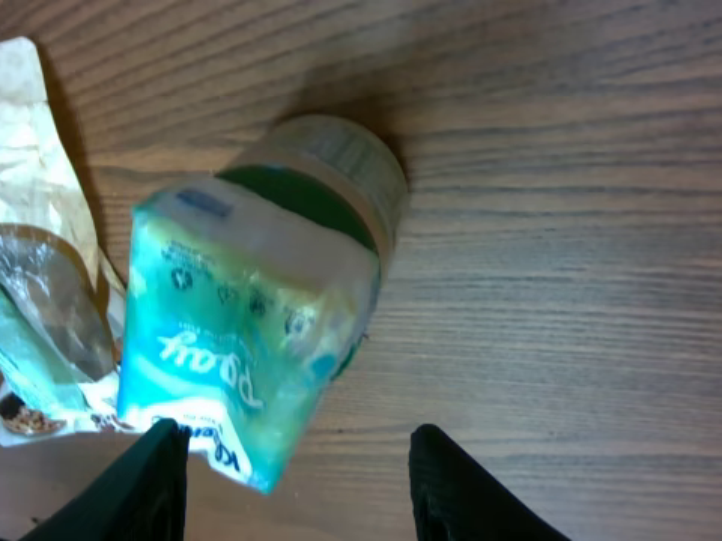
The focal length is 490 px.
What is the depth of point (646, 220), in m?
0.170
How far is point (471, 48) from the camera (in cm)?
16.0
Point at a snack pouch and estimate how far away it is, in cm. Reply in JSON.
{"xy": [253, 284], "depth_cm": 9.3}
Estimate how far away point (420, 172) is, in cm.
18.6
